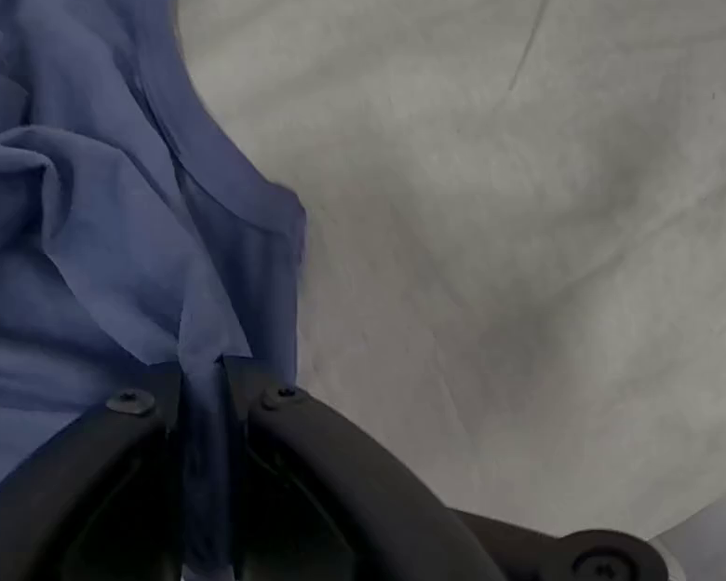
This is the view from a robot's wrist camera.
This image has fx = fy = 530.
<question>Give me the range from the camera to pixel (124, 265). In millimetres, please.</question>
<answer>Approx. 138 millimetres</answer>
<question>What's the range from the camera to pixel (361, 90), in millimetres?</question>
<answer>Approx. 177 millimetres</answer>
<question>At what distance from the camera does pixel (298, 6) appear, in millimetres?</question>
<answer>Approx. 190 millimetres</answer>
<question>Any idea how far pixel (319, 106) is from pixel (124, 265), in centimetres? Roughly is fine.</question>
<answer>Approx. 9 centimetres</answer>
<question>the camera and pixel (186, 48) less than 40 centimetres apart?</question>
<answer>Yes</answer>
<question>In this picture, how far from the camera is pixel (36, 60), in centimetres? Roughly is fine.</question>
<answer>Approx. 17 centimetres</answer>
